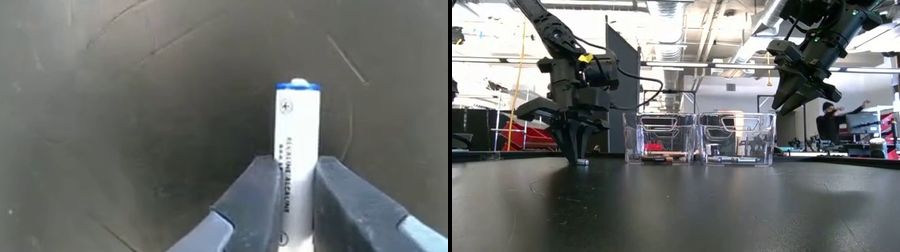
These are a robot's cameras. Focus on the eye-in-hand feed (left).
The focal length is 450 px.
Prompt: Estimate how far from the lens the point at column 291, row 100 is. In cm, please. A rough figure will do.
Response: 10

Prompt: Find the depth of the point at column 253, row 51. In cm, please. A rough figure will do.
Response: 11

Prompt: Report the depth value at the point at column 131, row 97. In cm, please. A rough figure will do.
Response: 11

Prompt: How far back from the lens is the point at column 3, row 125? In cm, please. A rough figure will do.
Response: 10

